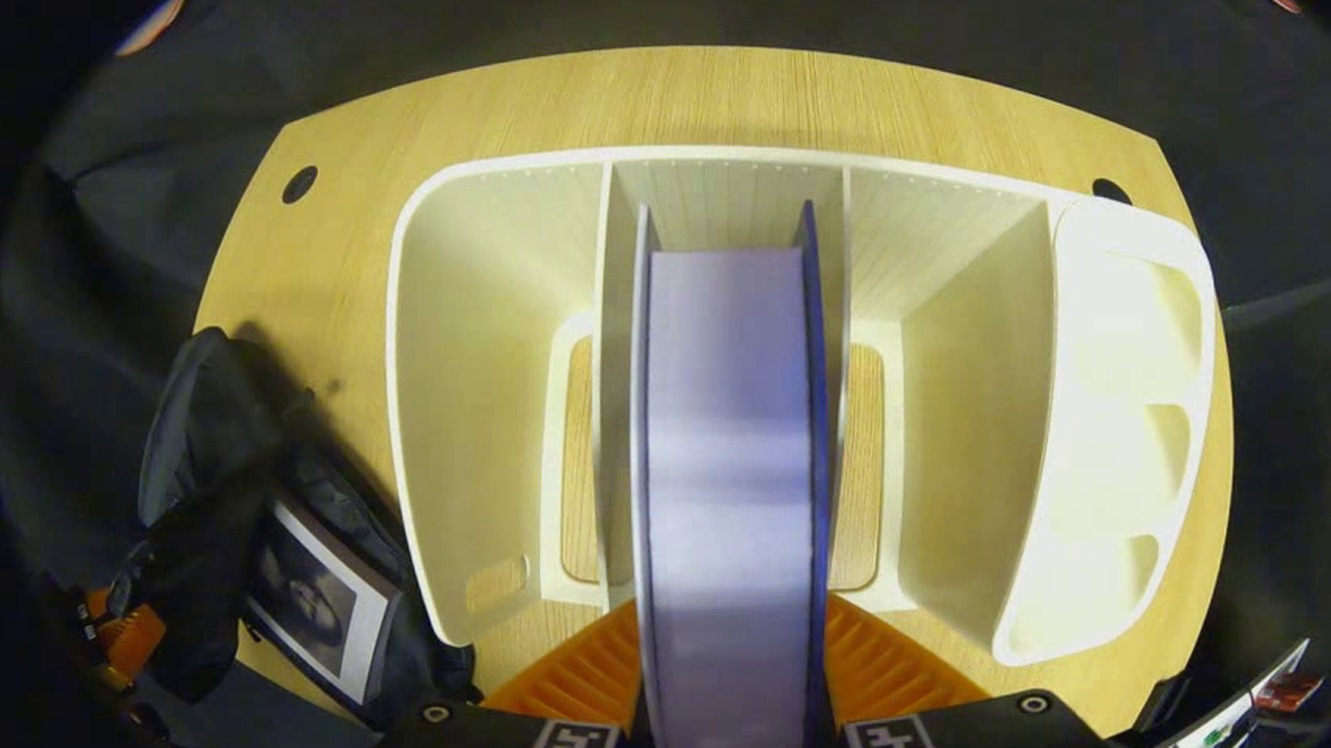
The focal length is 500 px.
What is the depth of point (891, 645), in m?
0.103
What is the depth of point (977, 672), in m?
0.287
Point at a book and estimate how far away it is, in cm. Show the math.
Position in the image: (733, 506)
Edges: (635, 530), (831, 526)
Size in pixels = sqrt((831 - 635)^2 + (530 - 526)^2) = 196 px
Actual size: about 3.8 cm
Depth = focal length * actual size / size in pixels = 500 * 3.8 / 196 = 9.7 cm
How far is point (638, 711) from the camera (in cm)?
8.1
